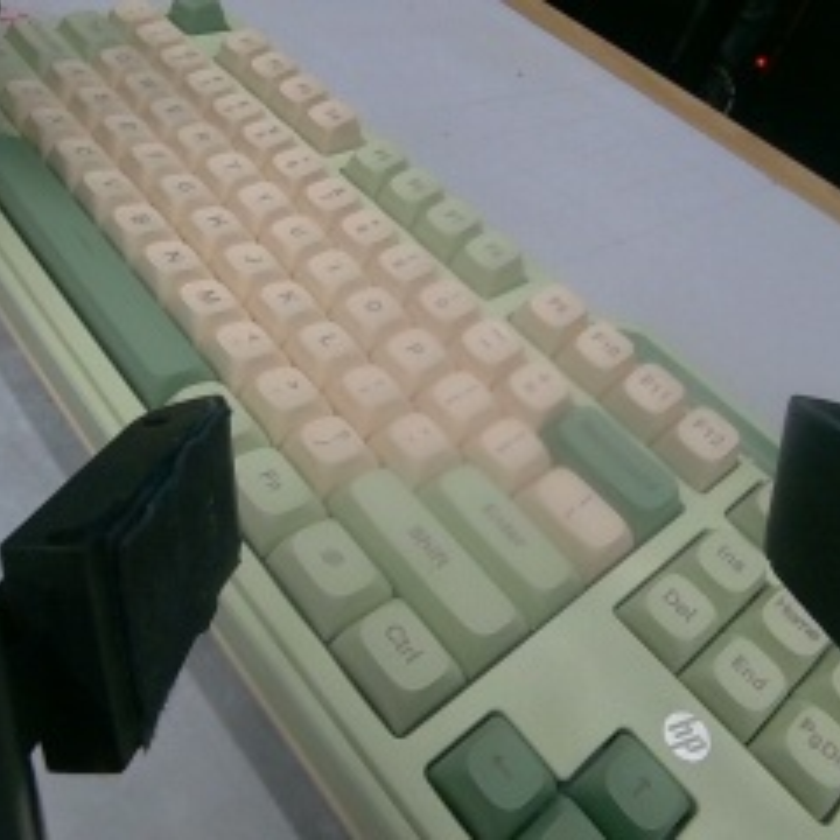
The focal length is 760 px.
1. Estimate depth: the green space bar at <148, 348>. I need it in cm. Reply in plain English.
The green space bar at <148, 348> sits 19 cm from the camera.
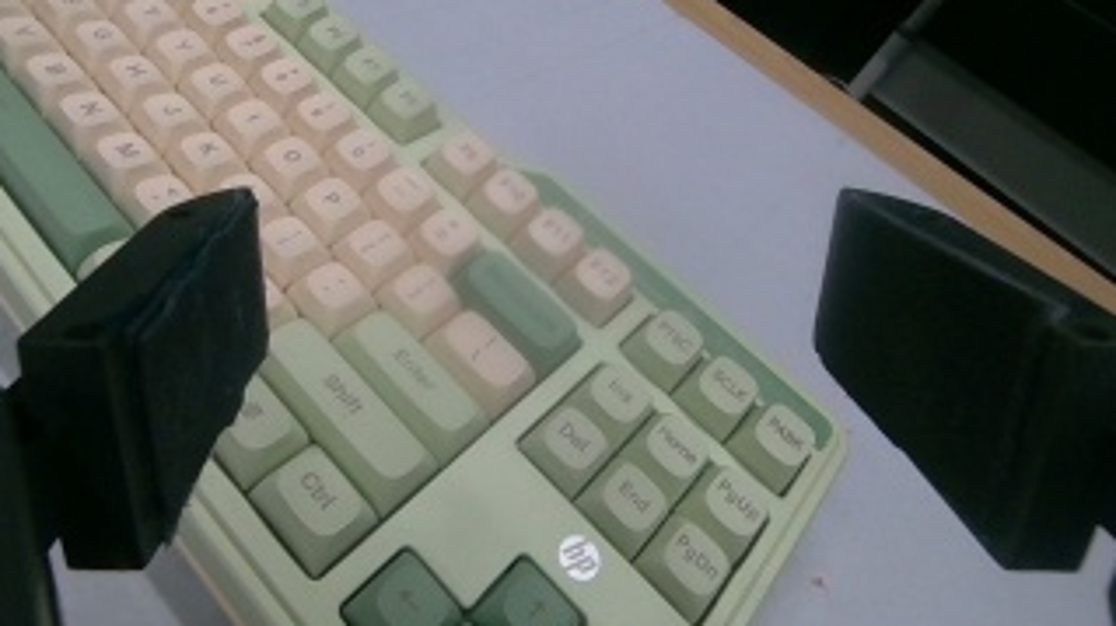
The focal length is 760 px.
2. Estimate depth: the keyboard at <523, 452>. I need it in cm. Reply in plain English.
The keyboard at <523, 452> sits 19 cm from the camera.
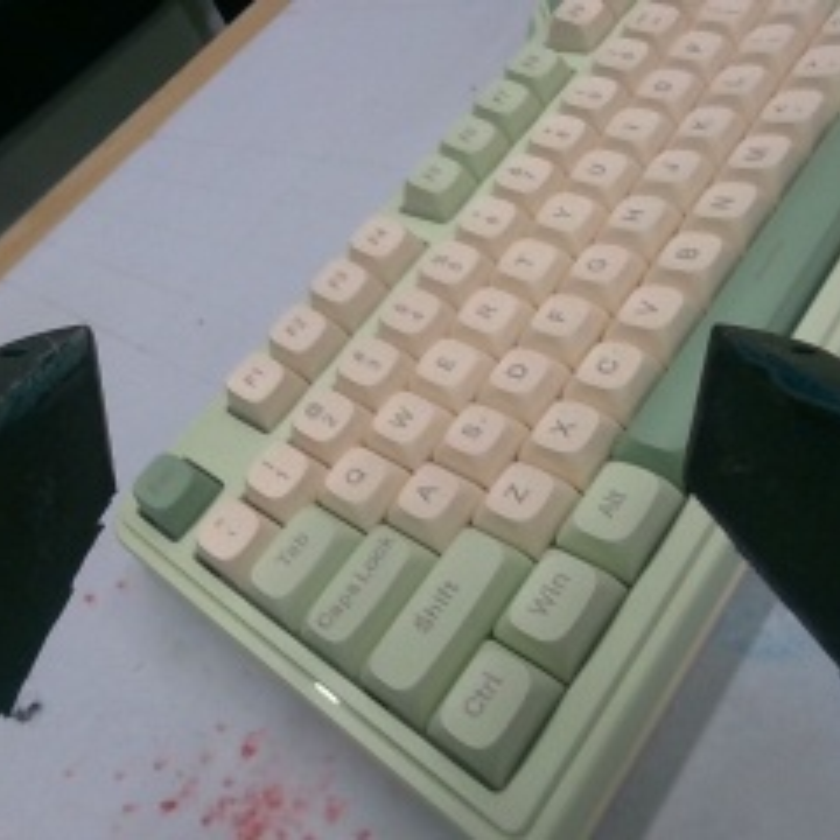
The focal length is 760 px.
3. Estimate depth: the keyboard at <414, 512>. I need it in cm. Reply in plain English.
The keyboard at <414, 512> sits 17 cm from the camera.
